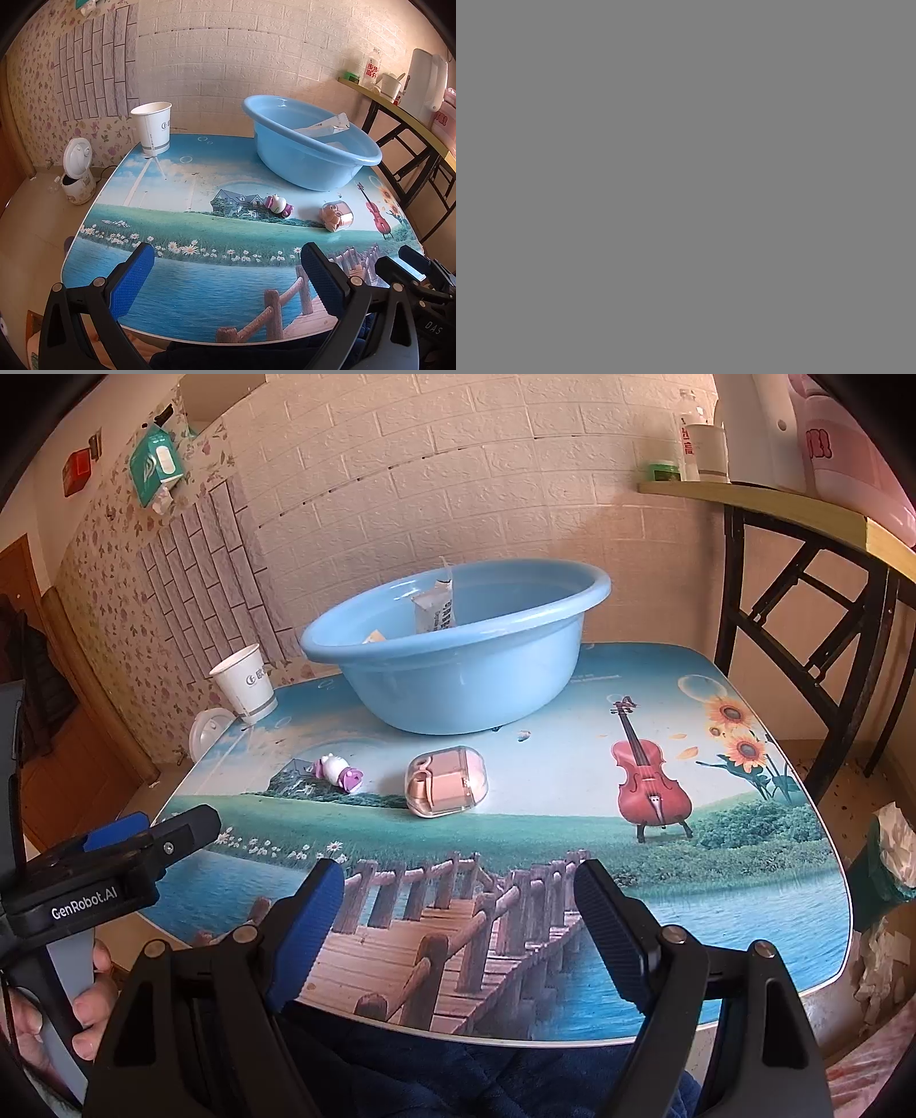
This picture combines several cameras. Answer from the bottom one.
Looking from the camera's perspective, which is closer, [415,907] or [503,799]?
[415,907]

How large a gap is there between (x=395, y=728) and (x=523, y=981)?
8.81 inches

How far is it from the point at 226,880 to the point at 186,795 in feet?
0.585

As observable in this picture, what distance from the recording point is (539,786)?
212 millimetres

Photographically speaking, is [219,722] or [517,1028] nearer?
[517,1028]

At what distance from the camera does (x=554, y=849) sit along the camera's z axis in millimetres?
175

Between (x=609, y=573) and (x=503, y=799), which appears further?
(x=609, y=573)

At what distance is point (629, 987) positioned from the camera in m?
0.065

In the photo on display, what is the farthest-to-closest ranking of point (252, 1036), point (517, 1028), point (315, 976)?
point (315, 976)
point (517, 1028)
point (252, 1036)

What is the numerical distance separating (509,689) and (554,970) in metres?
0.168

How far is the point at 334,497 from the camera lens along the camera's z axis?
578 millimetres

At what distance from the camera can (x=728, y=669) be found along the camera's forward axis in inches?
22.33

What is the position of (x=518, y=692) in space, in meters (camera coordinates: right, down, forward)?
(0.040, -0.050, 0.228)

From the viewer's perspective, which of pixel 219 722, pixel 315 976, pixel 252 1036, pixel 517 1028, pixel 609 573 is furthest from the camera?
pixel 219 722

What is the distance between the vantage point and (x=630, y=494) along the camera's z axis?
0.474 metres

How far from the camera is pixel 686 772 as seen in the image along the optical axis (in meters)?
0.191

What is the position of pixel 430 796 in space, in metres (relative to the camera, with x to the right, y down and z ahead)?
(-0.016, 0.016, 0.195)

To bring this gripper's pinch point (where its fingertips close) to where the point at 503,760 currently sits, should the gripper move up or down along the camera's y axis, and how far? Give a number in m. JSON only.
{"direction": "up", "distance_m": 0.041}

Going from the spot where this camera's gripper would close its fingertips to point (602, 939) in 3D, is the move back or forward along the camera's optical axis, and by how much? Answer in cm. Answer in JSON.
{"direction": "back", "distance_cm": 4.3}

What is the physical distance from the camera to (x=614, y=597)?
0.645 m

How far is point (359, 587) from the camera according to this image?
29.11 inches

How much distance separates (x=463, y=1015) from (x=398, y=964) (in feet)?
0.129

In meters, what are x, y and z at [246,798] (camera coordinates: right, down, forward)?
(-0.188, 0.028, 0.268)

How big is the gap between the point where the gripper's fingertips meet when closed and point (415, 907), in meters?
0.055

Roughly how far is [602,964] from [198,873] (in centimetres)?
27.9

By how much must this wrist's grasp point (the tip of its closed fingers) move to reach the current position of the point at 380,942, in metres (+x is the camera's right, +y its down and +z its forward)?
(-0.039, 0.049, 0.024)

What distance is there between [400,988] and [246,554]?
103.3 cm
